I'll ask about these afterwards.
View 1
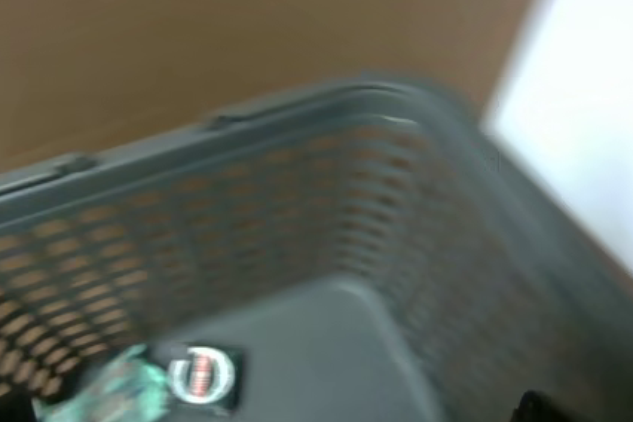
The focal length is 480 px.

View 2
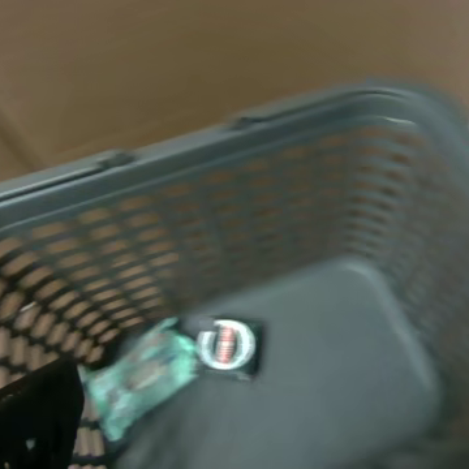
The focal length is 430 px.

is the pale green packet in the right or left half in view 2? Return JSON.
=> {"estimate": "left"}
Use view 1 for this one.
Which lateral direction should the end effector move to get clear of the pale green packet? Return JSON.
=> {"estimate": "right"}
